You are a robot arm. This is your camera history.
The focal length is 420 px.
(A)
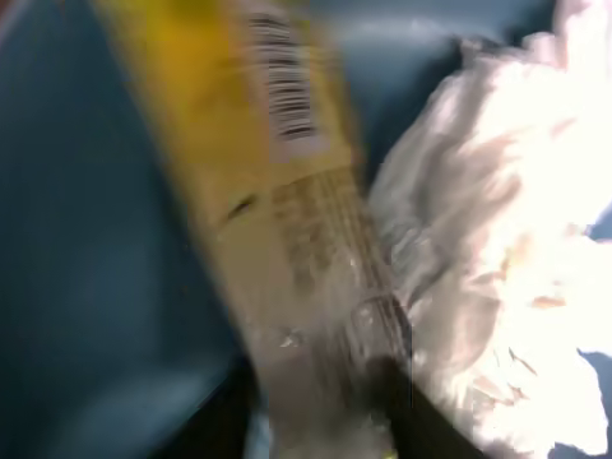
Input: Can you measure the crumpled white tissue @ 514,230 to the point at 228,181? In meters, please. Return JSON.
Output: {"estimate_m": 0.073}
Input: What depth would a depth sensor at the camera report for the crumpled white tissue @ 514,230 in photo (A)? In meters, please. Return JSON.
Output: {"estimate_m": 0.104}
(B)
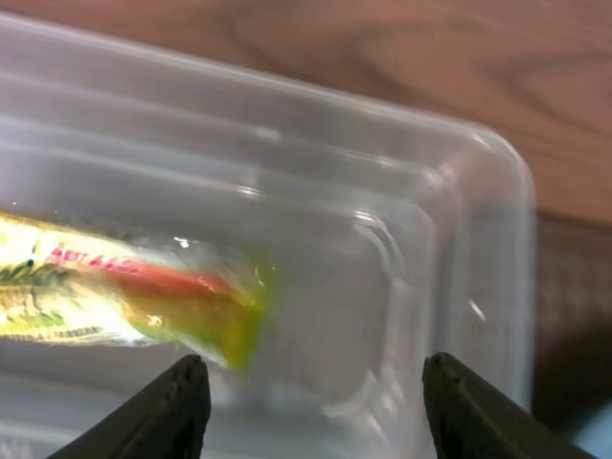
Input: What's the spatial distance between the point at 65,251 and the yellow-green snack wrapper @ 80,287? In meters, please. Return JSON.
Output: {"estimate_m": 0.018}
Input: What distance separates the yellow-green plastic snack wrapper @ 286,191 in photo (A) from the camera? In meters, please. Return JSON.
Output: {"estimate_m": 0.079}
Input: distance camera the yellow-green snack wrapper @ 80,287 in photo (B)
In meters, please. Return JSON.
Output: {"estimate_m": 0.183}
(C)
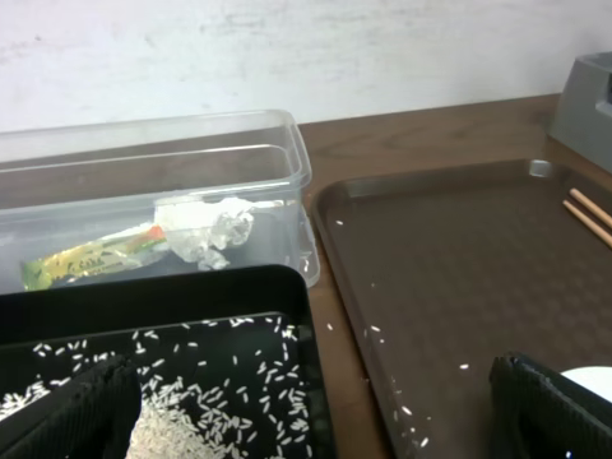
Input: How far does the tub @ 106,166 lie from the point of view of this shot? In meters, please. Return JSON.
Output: {"estimate_m": 0.384}
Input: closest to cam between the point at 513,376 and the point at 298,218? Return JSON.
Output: {"estimate": "point at 513,376"}
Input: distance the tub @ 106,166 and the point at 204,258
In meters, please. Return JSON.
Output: {"estimate_m": 0.155}
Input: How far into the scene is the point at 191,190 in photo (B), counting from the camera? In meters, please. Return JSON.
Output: {"estimate_m": 0.230}
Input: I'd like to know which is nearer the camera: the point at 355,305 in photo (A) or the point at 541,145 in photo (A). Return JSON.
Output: {"estimate": "point at 355,305 in photo (A)"}
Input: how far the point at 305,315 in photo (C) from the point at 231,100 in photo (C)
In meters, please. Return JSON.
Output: {"estimate_m": 0.381}
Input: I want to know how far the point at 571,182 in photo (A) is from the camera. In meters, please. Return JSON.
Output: {"estimate_m": 0.105}
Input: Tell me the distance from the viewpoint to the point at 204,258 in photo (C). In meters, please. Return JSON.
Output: {"estimate_m": 0.308}
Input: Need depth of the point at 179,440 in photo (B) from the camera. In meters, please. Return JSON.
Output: {"estimate_m": 0.082}
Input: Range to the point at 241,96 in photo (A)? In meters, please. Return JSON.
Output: {"estimate_m": 0.078}
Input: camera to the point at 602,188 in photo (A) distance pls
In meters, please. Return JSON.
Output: {"estimate_m": 0.109}
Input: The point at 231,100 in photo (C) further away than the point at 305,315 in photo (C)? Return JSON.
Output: {"estimate": true}
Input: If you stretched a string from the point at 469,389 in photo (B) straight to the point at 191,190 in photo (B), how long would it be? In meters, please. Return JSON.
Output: {"estimate_m": 0.188}
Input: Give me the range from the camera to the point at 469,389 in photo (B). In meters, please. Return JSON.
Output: {"estimate_m": 0.075}
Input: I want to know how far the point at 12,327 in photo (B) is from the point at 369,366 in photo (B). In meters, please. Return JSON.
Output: {"estimate_m": 0.166}
